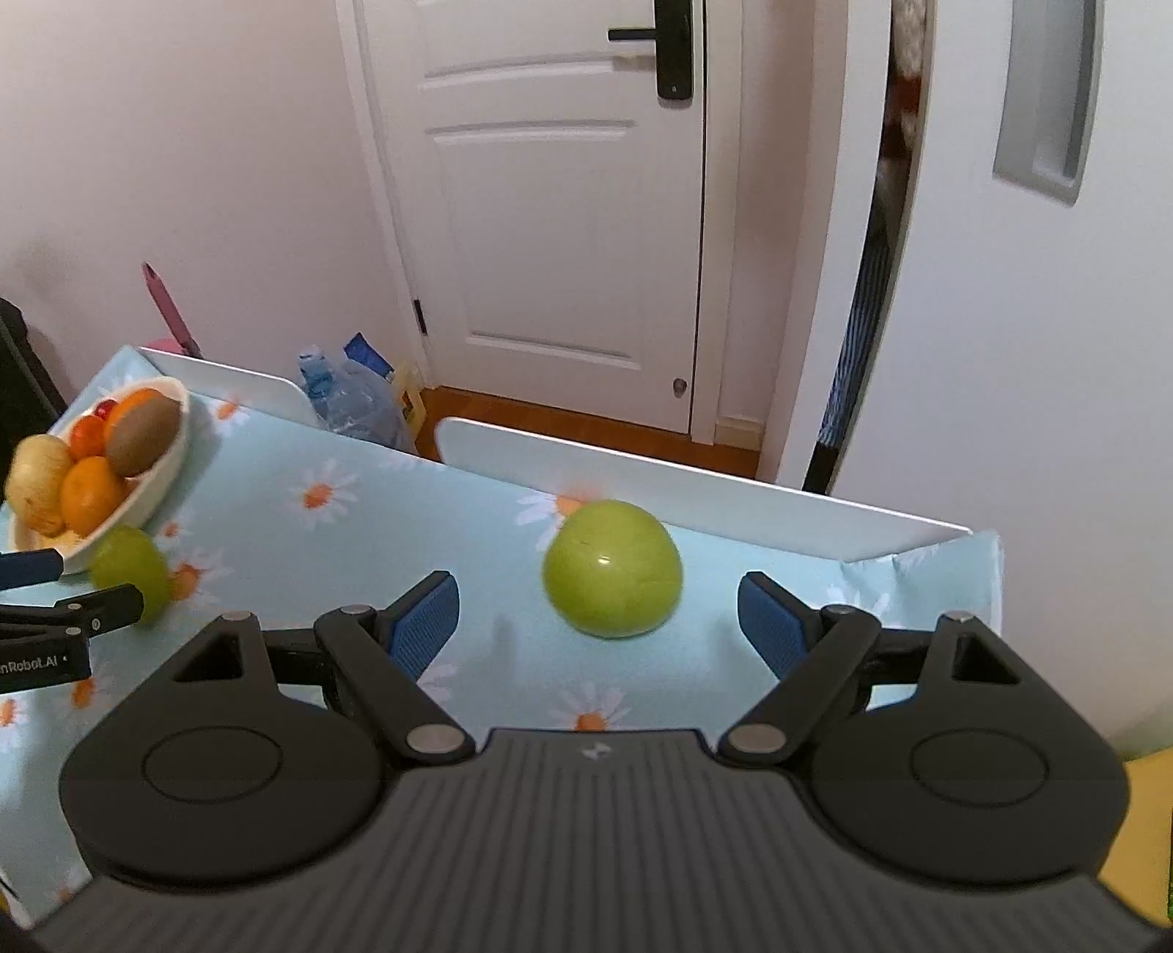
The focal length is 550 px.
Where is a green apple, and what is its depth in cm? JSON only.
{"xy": [613, 574], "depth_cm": 20.0}
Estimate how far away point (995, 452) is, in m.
0.25
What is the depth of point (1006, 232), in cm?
17.5
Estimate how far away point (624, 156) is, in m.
0.96
